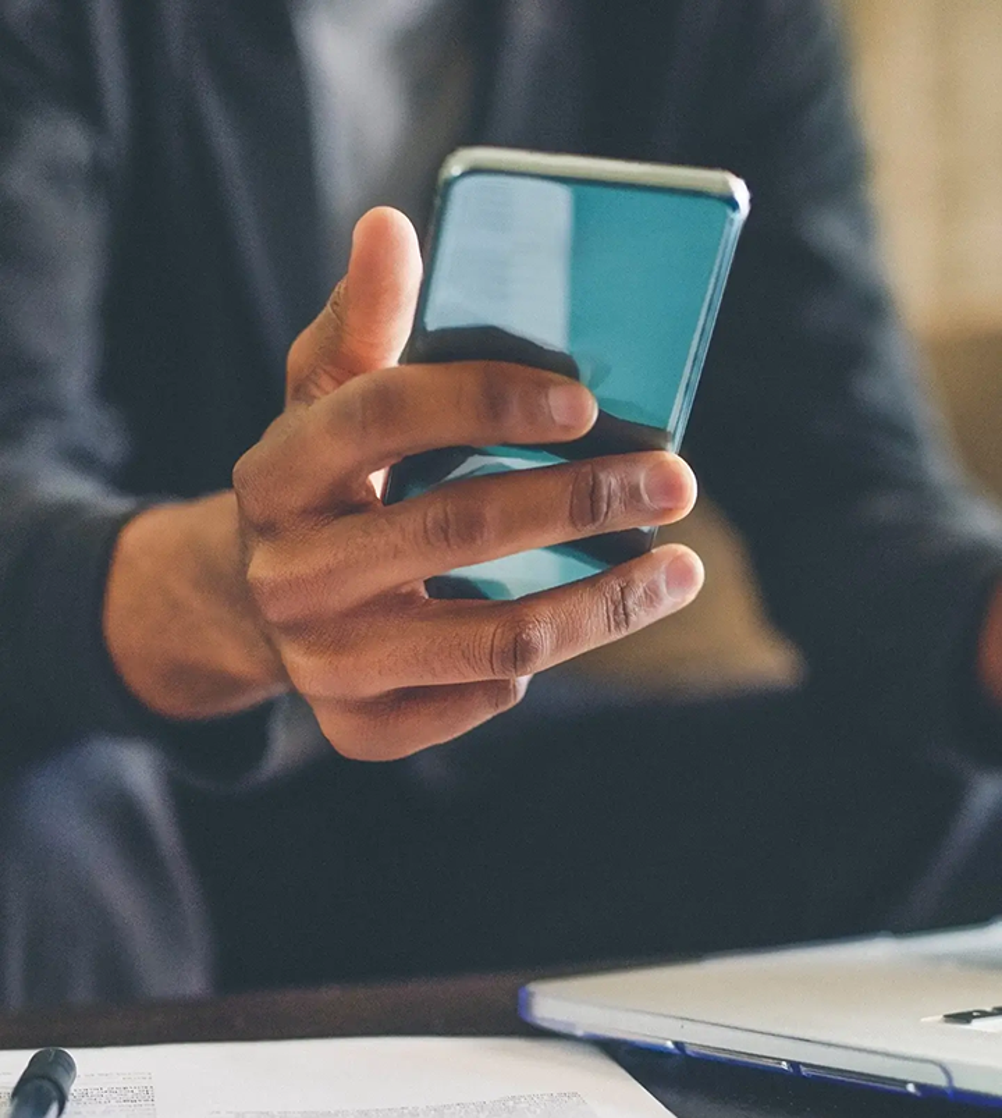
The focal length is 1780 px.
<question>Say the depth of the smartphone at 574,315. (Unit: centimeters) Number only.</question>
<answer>46.0</answer>
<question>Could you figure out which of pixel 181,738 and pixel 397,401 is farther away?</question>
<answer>pixel 181,738</answer>
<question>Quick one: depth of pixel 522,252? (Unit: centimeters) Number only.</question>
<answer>45.2</answer>
